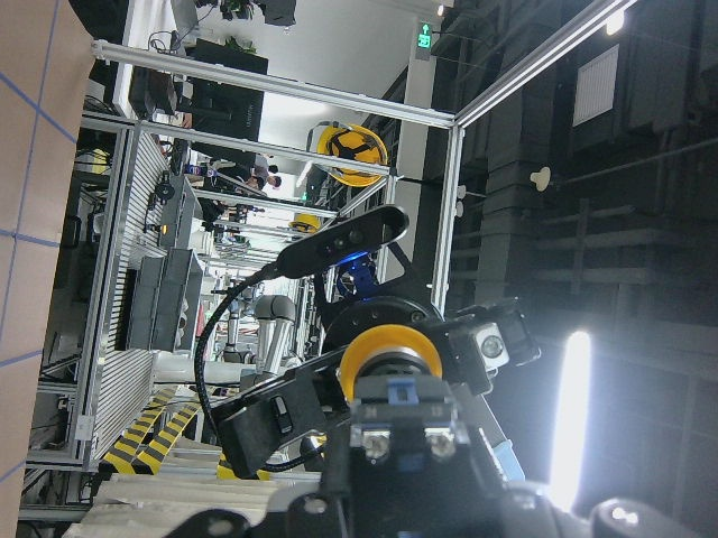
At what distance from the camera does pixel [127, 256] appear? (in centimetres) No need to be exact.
187 centimetres
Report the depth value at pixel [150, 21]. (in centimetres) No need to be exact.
212 centimetres
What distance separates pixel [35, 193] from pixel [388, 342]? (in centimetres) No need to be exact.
106 centimetres
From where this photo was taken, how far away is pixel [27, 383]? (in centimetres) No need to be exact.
109 centimetres
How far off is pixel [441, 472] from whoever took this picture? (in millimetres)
128 millimetres
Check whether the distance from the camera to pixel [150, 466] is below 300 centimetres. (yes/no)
yes
